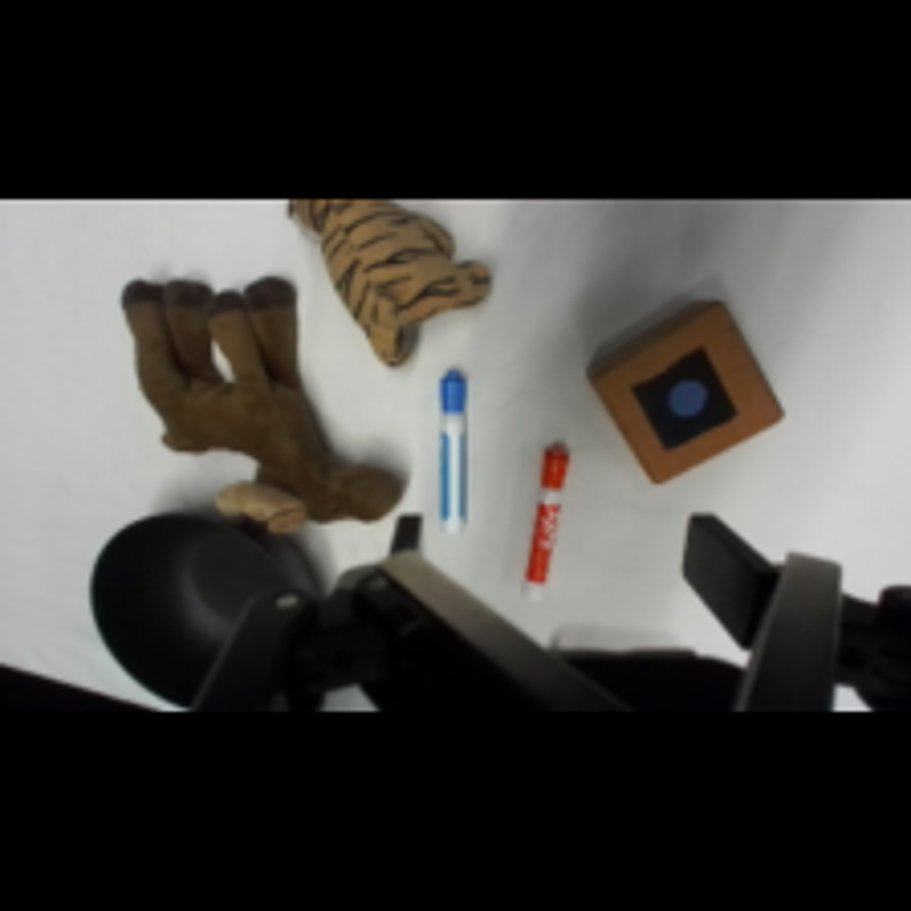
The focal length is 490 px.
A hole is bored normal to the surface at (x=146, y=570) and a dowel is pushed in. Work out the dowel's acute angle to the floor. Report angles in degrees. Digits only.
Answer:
30
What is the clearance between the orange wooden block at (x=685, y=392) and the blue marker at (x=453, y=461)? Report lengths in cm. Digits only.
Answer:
9
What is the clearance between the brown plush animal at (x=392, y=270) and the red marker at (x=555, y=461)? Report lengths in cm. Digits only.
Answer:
11
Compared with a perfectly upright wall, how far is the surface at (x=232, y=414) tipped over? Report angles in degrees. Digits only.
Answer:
80
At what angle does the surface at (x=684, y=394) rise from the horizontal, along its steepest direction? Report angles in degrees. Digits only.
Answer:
1
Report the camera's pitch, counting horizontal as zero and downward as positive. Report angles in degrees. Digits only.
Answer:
73
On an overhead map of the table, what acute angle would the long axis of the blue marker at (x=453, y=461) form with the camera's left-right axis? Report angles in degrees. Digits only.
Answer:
90
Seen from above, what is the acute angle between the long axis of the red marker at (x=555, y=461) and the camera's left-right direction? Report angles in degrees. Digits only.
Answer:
83
